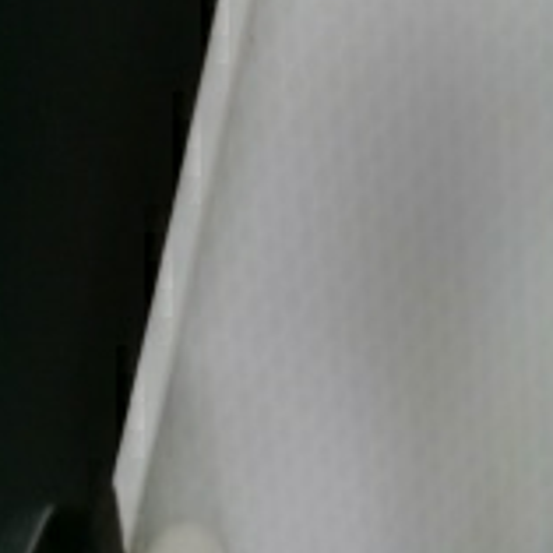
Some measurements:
<question>Quick one: depth of the spot at (403, 72), in mm?</question>
<answer>approx. 162 mm</answer>
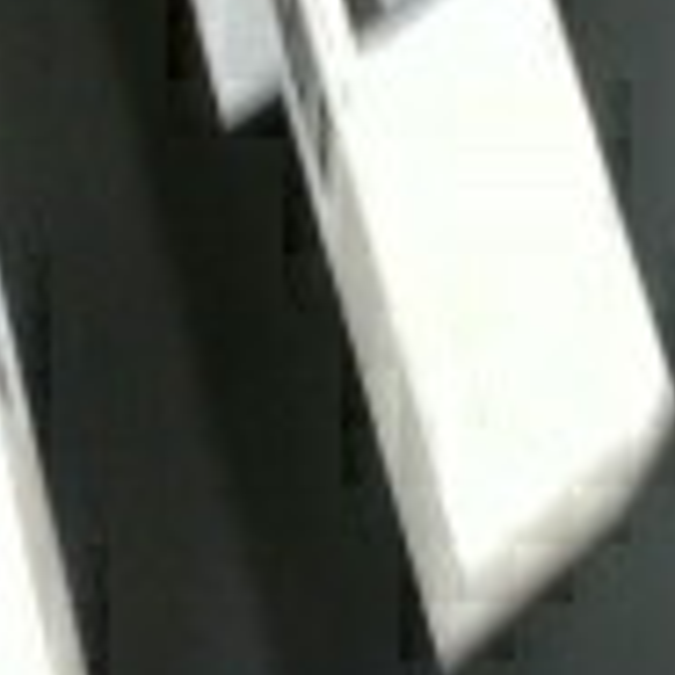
<question>Quick one: depth of the spot at (417, 366), in mm?</question>
<answer>approx. 141 mm</answer>
